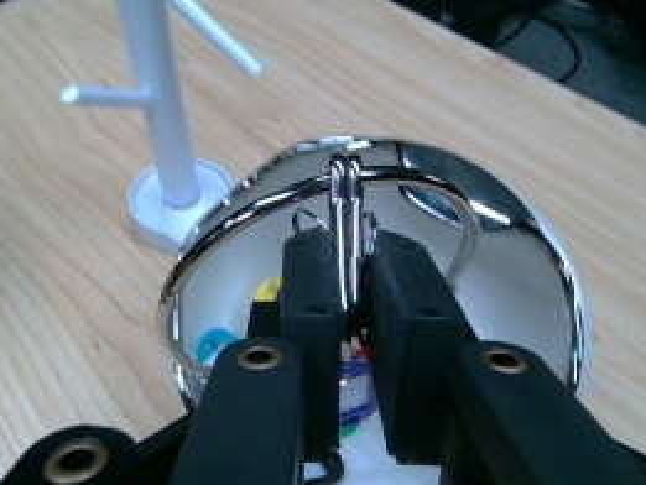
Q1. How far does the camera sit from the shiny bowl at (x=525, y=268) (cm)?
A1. 16.3 cm.

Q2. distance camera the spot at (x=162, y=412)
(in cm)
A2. 23.5 cm.

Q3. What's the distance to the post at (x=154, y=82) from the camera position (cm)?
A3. 23.1 cm.

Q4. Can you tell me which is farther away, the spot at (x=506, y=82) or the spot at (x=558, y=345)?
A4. The spot at (x=506, y=82).

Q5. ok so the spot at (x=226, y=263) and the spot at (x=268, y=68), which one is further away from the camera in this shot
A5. The spot at (x=268, y=68).

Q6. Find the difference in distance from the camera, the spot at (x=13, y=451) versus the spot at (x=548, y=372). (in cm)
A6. 15.1 cm.

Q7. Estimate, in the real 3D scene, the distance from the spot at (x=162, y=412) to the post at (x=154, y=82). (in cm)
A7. 14.4 cm.

